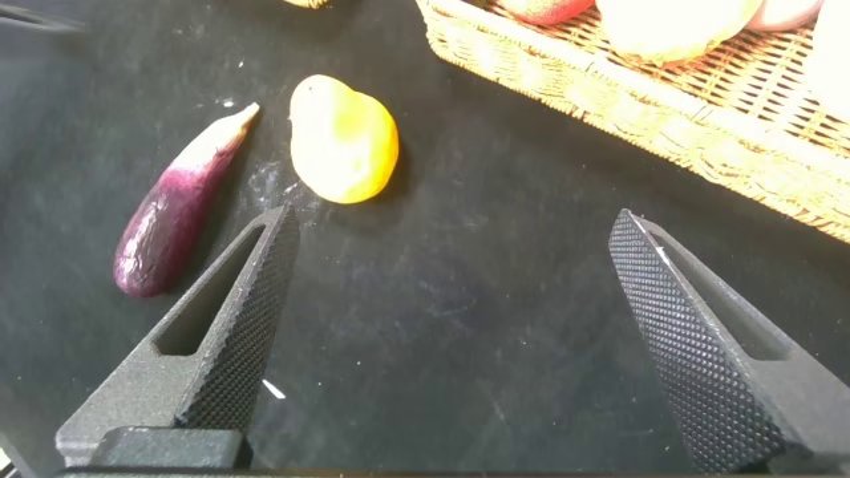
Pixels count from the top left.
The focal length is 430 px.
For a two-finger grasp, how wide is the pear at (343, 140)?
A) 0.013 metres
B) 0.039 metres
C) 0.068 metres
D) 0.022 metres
C)
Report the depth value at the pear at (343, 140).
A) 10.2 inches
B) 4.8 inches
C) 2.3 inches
A)
